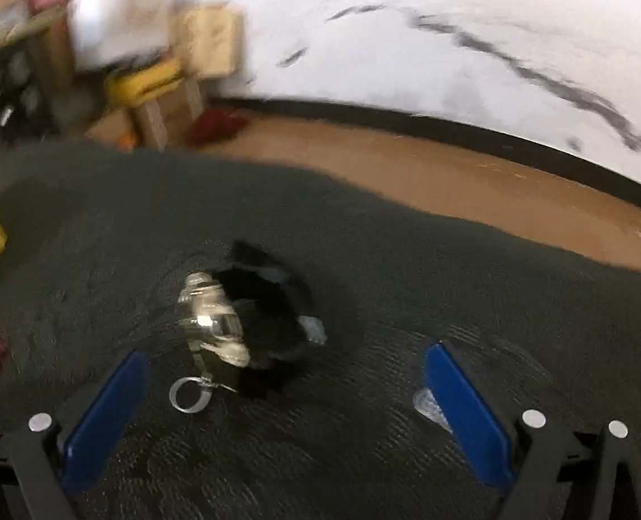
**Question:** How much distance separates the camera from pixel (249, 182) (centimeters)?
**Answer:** ~29.0 cm

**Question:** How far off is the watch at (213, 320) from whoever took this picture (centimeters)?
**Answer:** ~13.2 cm

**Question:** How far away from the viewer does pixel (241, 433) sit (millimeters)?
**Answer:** ~139 mm

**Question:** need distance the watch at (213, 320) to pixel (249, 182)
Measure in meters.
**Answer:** ~0.184 m

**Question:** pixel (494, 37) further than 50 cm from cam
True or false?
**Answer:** True

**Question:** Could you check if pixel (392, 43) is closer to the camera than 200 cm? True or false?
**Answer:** True

